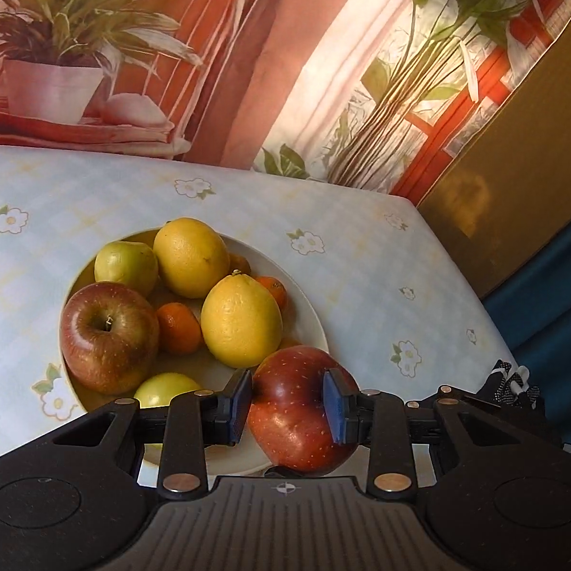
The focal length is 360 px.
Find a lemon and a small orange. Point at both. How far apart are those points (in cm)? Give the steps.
Lemon: at (241, 326), depth ~ 20.6 cm
Small orange: at (180, 336), depth ~ 20.5 cm
Difference in the image plane ~ 3.8 cm
Depth difference = 20.6 - 20.5 = 0.1 cm
Distance = sqrt(difference in the image plane**2 + depth difference**2) = sqrt(3.8**2 + 0.1**2) = 3.8 cm
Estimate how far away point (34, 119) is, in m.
0.314
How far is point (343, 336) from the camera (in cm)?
30.5
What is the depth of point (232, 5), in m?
0.291
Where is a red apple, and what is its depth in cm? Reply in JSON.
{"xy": [108, 326], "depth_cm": 16.6}
